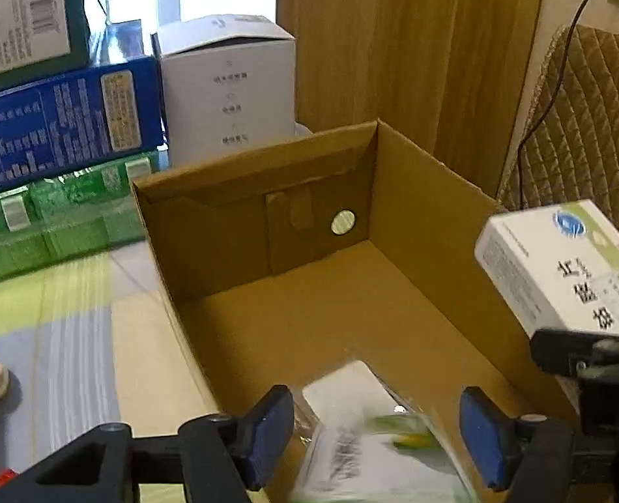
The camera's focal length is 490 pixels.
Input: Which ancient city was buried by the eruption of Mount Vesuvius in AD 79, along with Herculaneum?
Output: Pompeii
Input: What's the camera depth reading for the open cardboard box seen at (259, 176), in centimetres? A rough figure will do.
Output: Around 37 cm
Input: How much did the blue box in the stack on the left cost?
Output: I can't tell the blue box's price from the photo.
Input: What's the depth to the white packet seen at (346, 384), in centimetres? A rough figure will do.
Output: Around 31 cm
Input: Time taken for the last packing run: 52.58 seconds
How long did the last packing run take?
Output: 52.58 seconds
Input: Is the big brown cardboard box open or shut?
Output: The brown cardboard box is open at the top.
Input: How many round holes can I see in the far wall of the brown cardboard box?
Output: One
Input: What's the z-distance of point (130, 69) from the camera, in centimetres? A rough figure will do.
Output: Around 38 cm
